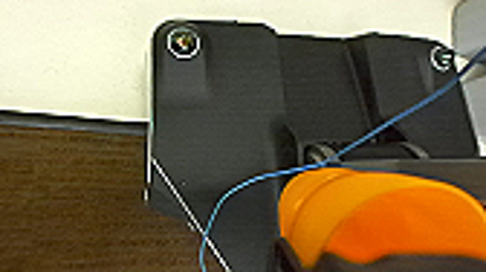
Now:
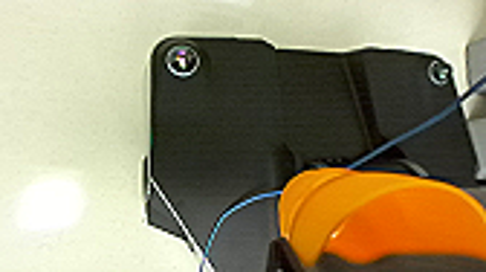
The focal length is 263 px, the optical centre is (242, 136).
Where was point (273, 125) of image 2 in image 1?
[274, 108]
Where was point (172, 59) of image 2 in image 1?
[172, 41]
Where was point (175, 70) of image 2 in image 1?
[175, 53]
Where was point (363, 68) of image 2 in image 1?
[365, 52]
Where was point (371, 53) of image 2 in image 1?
[374, 39]
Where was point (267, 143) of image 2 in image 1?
[268, 125]
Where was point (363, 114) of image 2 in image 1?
[364, 98]
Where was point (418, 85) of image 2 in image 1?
[420, 69]
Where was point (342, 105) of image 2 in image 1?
[344, 90]
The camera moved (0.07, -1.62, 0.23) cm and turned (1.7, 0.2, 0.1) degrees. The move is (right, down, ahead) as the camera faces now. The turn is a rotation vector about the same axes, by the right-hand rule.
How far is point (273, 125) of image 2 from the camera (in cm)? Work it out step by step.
Same point in image 1: (274, 108)
Lens distortion: small
With the camera's turn undone = (274, 108) rotated by (-1.7, -0.2, -0.1) degrees = (273, 116)
Parallax in y = 116 - 125 = -9 px, too small to triangulate
Estimated depth ≈ 44.5 cm
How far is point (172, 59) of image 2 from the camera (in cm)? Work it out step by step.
Same point in image 1: (172, 41)
Lens distortion: small
With the camera's turn undone = (172, 41) rotated by (-1.7, -0.2, -0.1) degrees = (172, 50)
Parallax in y = 50 - 59 = -9 px, too small to triangulate
Estimated depth ≈ 44.2 cm
